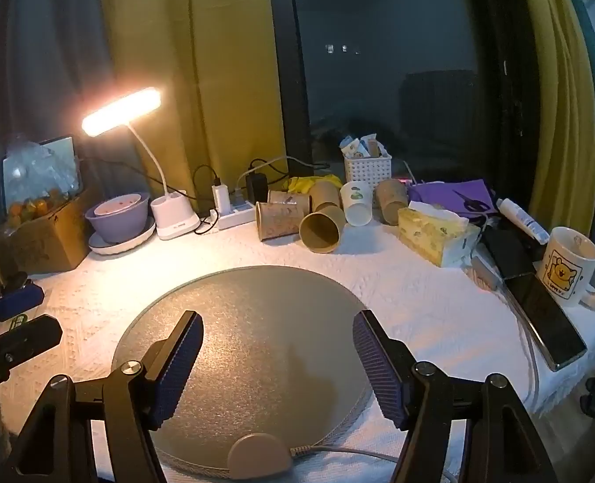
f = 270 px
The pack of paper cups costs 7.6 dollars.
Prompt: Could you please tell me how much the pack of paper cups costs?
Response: 7.6 dollars

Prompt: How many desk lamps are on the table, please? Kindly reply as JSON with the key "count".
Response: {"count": 1}

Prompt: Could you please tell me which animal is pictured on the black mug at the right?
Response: A bear, but the mug is white.

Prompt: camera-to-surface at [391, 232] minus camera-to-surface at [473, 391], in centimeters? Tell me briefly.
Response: Looks like 42.1 centimeters.

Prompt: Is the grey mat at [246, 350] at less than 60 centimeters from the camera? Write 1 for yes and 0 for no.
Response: 1

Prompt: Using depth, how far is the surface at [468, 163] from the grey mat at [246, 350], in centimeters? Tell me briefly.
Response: Approximately 111.0 centimeters.

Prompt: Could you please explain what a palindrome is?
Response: A palindrome is a word or phrase that reads the same forwards and backwards.

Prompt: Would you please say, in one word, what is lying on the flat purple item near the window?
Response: Scissors

